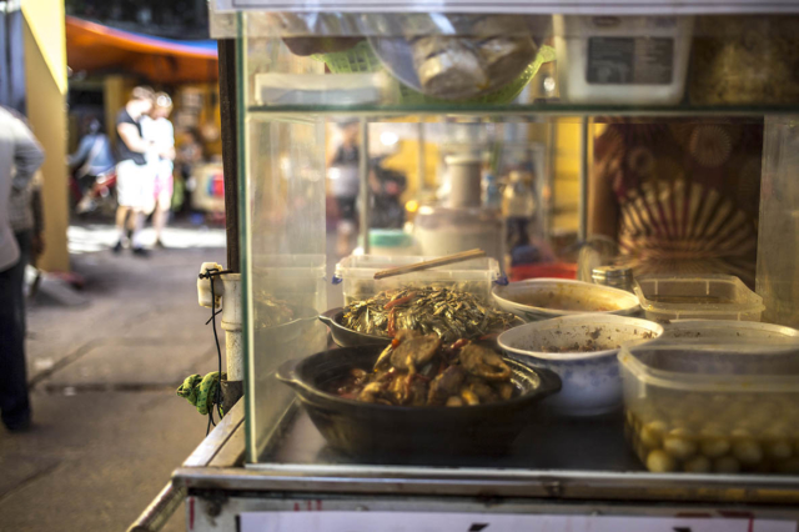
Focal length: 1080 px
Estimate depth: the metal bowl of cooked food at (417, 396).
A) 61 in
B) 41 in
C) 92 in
B) 41 in
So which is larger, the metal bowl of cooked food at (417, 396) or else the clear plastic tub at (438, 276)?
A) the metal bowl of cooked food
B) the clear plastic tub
A) the metal bowl of cooked food
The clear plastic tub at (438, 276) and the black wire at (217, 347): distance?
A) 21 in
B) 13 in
B) 13 in
